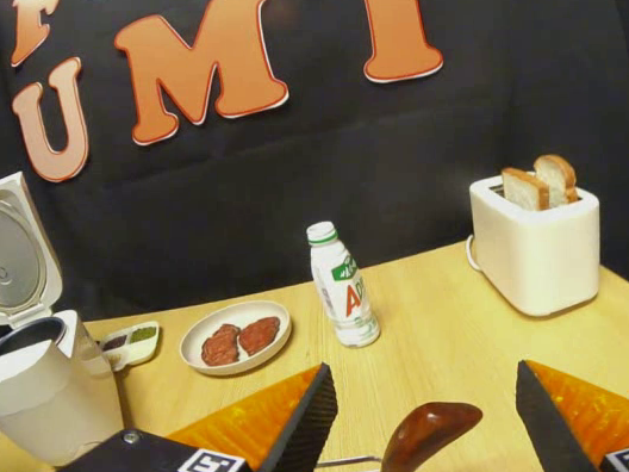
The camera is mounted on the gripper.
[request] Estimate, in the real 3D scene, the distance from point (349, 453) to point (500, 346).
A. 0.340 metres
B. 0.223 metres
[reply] B.
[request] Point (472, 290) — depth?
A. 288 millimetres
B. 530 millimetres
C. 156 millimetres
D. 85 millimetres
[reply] B.
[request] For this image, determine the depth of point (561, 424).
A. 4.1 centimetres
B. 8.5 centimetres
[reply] B.
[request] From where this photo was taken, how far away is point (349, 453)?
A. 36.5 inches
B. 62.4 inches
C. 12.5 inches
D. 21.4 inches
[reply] C.
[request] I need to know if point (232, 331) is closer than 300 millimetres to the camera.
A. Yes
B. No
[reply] B.
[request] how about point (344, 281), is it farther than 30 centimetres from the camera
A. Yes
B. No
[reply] A.
